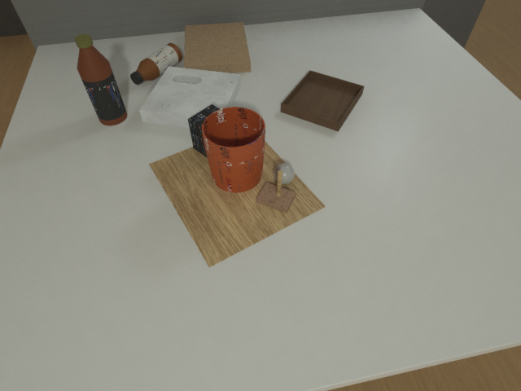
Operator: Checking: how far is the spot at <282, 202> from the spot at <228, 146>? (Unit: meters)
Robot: 0.17 metres
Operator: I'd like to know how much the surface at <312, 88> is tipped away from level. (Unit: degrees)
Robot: 0 degrees
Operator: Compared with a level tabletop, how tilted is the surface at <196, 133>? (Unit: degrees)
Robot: 90 degrees
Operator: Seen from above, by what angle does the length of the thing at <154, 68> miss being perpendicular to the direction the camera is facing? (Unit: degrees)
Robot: 58 degrees
